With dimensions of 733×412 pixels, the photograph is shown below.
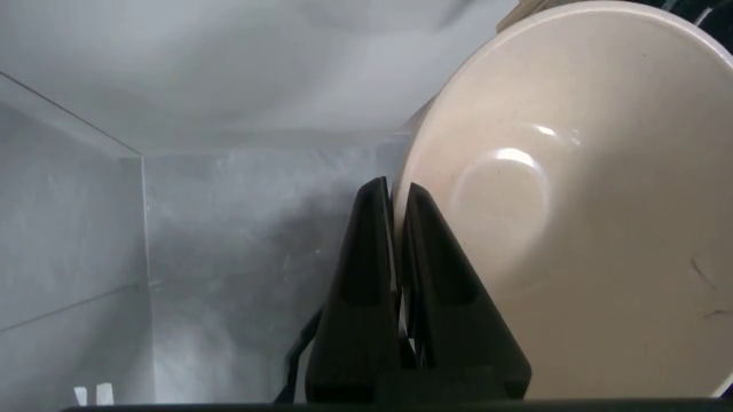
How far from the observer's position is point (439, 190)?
15.2 cm

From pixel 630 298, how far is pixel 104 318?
0.609 m

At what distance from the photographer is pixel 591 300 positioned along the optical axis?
0.152 m

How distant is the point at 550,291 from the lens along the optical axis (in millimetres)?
161

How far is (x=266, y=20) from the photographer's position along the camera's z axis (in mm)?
241

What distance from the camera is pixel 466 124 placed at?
0.142 meters

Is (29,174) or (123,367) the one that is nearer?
(29,174)

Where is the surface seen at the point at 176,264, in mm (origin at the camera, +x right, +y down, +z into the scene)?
(-357, 108, 706)

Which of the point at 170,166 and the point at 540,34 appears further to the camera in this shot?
the point at 170,166

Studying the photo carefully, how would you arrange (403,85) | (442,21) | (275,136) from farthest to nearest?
1. (275,136)
2. (403,85)
3. (442,21)

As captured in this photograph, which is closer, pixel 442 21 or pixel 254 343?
pixel 442 21

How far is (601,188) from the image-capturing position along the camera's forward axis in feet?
0.514

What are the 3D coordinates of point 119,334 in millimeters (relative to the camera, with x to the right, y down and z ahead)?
(-371, 192, 559)

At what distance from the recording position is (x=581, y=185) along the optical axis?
0.524 ft

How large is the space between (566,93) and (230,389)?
80.8cm

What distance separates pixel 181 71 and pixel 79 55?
0.223 feet

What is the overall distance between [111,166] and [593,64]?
2.115 ft

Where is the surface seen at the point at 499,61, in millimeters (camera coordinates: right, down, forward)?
(45, -49, 123)

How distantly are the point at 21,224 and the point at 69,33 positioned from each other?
0.230 meters

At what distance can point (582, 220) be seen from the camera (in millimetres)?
161

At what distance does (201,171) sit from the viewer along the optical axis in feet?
2.337

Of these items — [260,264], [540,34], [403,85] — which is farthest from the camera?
[260,264]

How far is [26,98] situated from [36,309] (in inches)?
8.17
